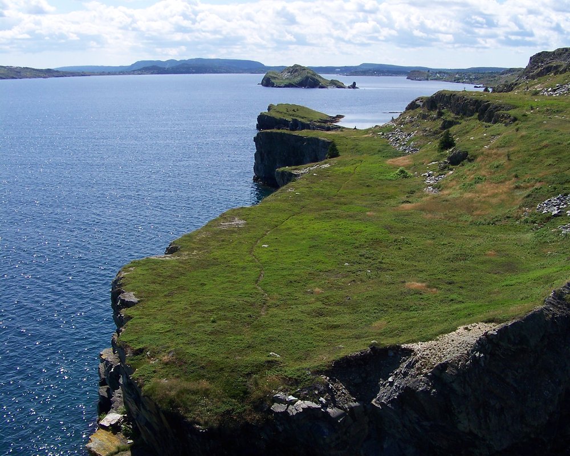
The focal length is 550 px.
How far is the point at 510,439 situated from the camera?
33.2 metres

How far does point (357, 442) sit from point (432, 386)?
5.81 meters

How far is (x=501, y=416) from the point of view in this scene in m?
33.2

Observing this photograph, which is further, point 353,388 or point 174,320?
point 174,320

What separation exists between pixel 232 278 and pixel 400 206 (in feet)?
104

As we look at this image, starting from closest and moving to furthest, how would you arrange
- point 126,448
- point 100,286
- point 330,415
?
point 330,415, point 126,448, point 100,286

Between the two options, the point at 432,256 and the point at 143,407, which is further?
the point at 432,256

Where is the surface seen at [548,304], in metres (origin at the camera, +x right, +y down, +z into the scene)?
(16.85, 4.87, 35.12)

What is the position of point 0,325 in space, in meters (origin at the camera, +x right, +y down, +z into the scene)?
(-31.19, 10.73, 60.19)

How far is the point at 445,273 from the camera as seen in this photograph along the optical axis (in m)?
48.5

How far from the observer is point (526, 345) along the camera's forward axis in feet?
111

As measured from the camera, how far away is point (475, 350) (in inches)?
1313

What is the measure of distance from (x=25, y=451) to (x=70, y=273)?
33328 millimetres

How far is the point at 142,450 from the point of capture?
39281mm

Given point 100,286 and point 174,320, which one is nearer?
point 174,320

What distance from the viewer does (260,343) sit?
128 ft

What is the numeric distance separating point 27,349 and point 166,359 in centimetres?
2595

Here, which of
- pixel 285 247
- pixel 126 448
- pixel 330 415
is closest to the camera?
pixel 330 415

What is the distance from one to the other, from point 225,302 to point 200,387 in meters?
11.0

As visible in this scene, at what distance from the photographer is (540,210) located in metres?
60.4

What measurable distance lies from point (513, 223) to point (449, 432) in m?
33.8

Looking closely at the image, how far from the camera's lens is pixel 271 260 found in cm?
5500

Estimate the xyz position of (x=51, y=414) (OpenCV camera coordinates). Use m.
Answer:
(-20.23, 16.14, 47.41)
